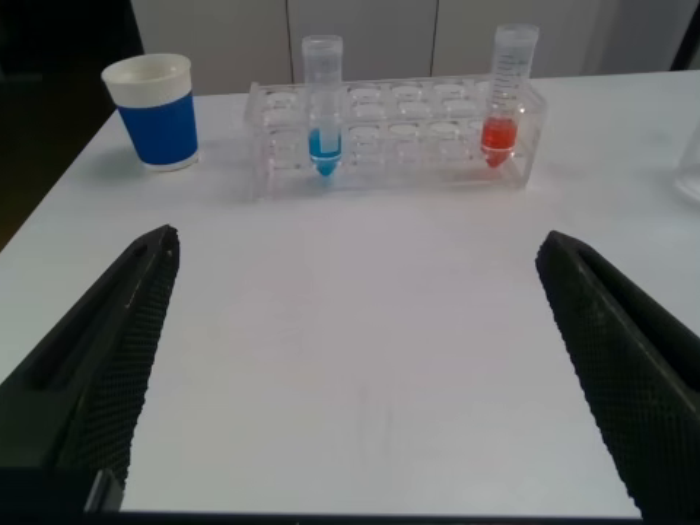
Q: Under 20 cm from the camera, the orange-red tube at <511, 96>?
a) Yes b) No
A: b
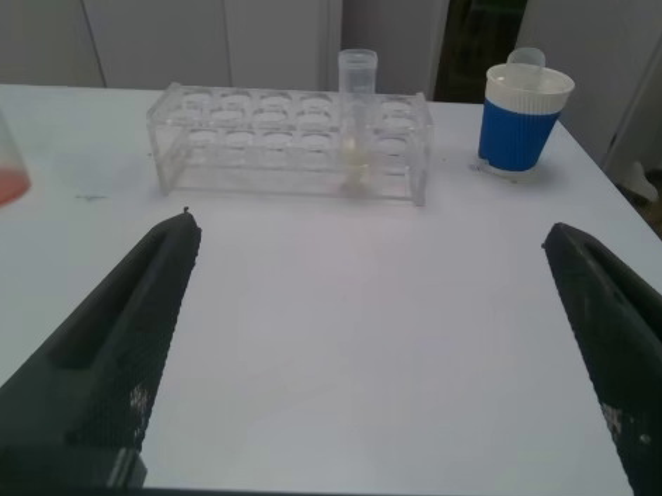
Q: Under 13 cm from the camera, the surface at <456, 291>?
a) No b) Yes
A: a
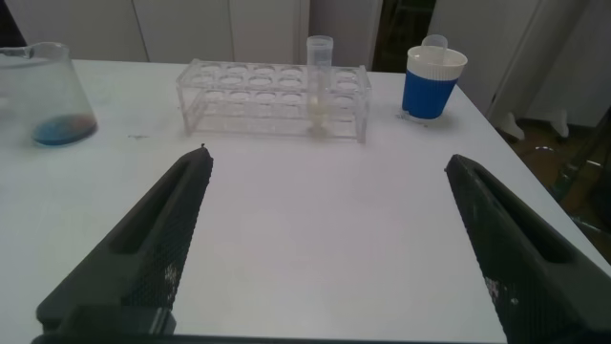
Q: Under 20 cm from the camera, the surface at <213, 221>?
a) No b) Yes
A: a
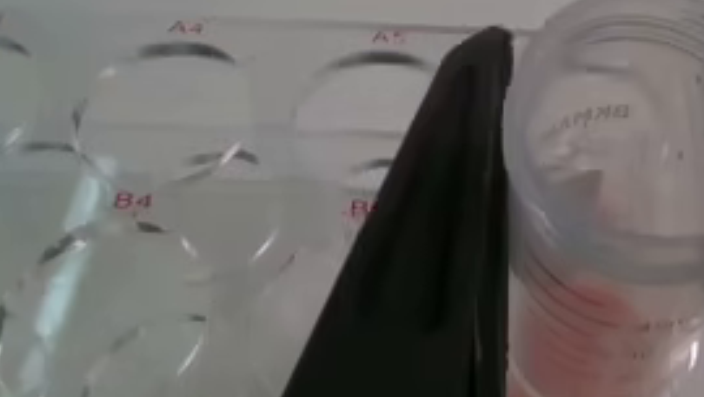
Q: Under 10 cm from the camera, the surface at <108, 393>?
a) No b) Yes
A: a
